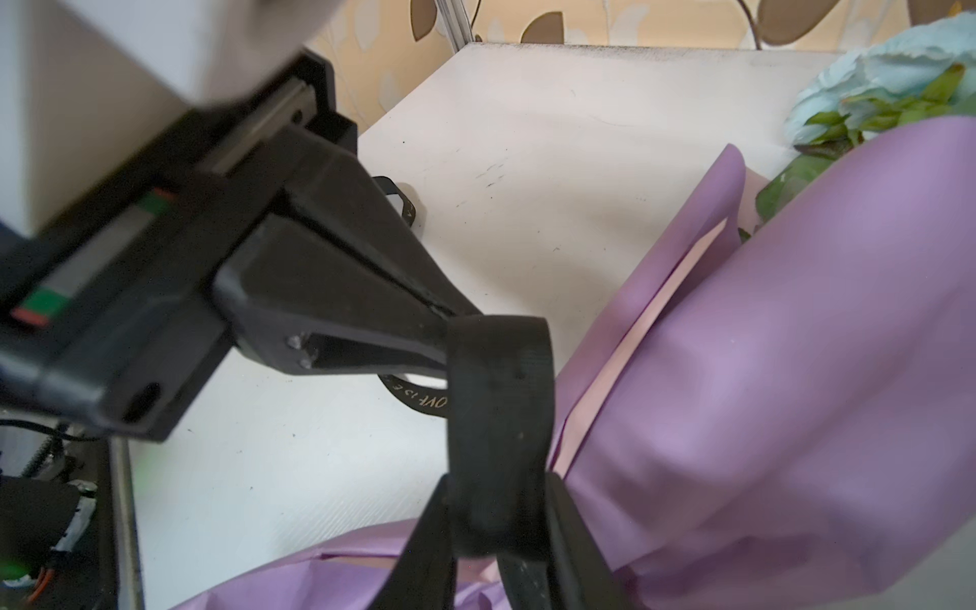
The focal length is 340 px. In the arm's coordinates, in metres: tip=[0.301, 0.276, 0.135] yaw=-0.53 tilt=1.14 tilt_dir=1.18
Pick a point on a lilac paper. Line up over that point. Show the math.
Lilac paper: at (770, 475)
Going straight down, the gripper lands at: (496, 491)
Error right in the image ≈ 0.084 m
Error up in the image ≈ 0.007 m
Image right, in the arm's axes = (cos(yaw), sin(yaw)) = (cos(-0.53), sin(-0.53)) = (0.863, -0.506)
Image up, in the arm's axes = (-sin(yaw), cos(yaw)) = (0.506, 0.863)
Move = error right × image right + error up × image up = 0.084 × (0.863, -0.506) + 0.007 × (0.506, 0.863) = (0.076, -0.036) m
Goal = tip + move = (0.301, 0.276) + (0.076, -0.036) = (0.377, 0.240) m
Length of the move = √(0.076² + (-0.036)²) = 0.084 m
Already lined up (within 0.02 m)? 0.084 ≥ 0.02, so no
